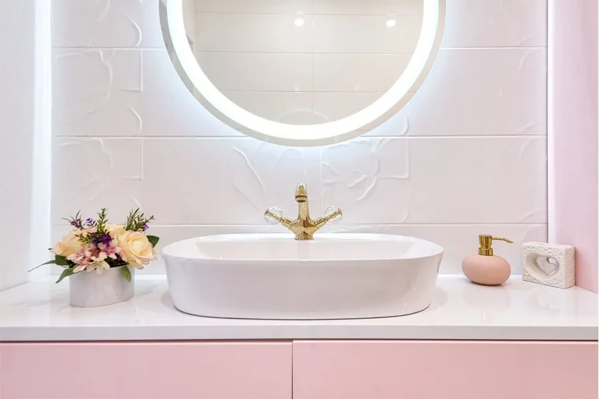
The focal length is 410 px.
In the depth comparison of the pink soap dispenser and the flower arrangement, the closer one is the flower arrangement.
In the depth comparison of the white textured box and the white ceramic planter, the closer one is the white ceramic planter.
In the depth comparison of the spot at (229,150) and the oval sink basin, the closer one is the oval sink basin.
